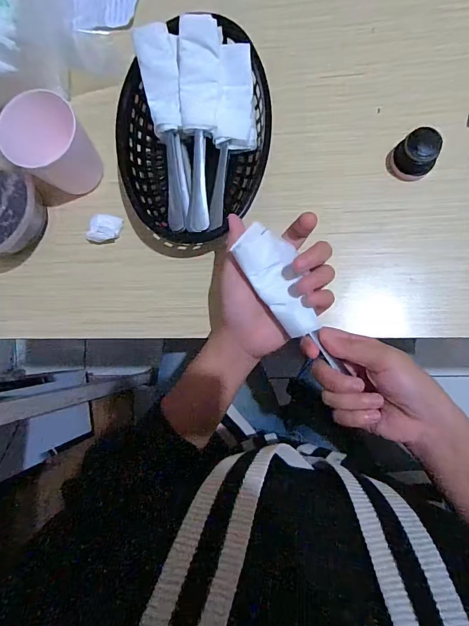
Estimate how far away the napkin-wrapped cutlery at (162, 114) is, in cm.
36.3
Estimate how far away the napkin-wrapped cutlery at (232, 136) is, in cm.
35.7
